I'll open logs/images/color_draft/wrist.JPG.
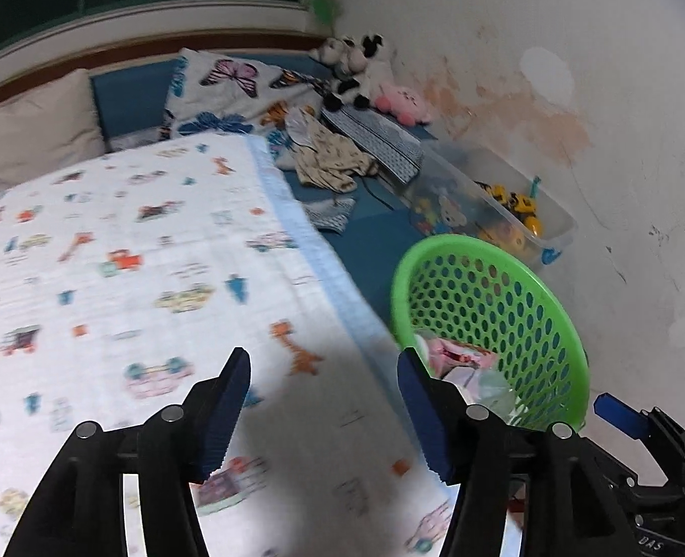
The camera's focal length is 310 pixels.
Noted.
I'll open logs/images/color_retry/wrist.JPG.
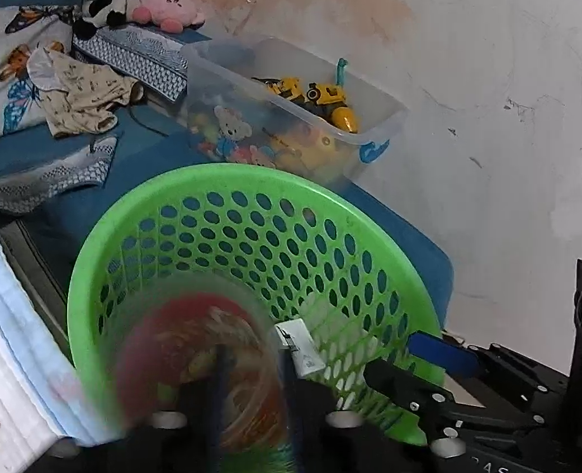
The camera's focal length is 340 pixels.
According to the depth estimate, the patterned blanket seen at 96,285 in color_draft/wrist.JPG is 22cm from the camera.
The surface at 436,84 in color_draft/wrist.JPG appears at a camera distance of 95cm.
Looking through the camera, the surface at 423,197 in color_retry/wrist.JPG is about 82cm away.
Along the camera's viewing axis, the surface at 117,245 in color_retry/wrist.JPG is 21cm out.
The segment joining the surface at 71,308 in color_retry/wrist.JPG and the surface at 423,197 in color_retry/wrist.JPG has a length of 81cm.
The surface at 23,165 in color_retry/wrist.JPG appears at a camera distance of 61cm.
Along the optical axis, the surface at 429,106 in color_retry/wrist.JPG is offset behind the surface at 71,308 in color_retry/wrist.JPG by 55cm.
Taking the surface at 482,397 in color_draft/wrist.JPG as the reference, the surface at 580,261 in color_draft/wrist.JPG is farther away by 37cm.
